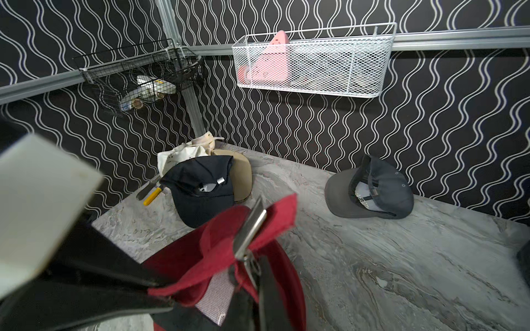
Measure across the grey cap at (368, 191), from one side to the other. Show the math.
Real size ≈ 19.0 cm
Opposite edges: (368, 217), (369, 156)
Size in the image = √((369 − 368)² + (217 − 156)²) = 61 px
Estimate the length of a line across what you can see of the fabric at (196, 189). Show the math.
Real size ≈ 18.5 cm
Opposite edges: (174, 203), (229, 171)
Size in the image = √((229 − 174)² + (203 − 171)²) = 64 px
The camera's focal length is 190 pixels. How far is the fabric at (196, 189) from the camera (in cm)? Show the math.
Depth = focal length × real size / size in the image = 190 × 18.5 / 64 = 54.9 cm
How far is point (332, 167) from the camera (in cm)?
70.9
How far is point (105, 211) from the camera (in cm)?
70.4
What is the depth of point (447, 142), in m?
0.490
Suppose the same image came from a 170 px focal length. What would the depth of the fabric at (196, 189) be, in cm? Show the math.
Depth = focal length × real size / size in the image = 170 × 18.5 / 64 = 49.1 cm
